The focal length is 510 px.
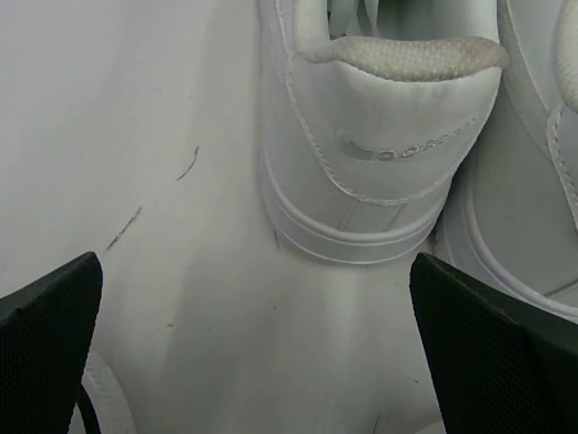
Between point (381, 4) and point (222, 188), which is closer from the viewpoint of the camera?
point (381, 4)

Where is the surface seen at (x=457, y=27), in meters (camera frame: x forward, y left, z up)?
(0.155, -0.051, 0.058)

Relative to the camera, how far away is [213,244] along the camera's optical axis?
0.21m

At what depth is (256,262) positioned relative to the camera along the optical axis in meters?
0.21

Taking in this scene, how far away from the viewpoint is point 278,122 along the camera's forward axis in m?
0.17

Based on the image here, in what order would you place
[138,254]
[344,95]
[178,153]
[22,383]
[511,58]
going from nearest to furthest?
1. [22,383]
2. [344,95]
3. [511,58]
4. [138,254]
5. [178,153]

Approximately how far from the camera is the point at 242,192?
0.22 meters

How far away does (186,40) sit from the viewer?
0.850ft

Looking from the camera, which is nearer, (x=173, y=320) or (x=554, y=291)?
(x=554, y=291)

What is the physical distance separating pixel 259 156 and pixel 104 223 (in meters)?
0.07

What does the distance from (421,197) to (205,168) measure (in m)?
0.11

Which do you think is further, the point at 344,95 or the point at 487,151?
the point at 487,151

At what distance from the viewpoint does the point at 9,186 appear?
21.9 centimetres

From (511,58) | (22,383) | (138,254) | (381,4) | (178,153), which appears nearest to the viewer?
(22,383)

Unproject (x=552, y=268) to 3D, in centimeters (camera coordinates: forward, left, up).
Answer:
(15.9, -8.1, -1.6)

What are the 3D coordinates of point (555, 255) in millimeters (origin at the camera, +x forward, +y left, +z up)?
(154, -80, -12)

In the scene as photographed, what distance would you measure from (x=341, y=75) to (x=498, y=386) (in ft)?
0.24

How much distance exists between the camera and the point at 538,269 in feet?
0.54

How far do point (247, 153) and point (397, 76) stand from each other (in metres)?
0.12

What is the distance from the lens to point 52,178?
22.1 centimetres

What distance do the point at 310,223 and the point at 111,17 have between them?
17.2 centimetres

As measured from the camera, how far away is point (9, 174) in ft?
0.73

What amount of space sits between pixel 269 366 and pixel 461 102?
119 mm
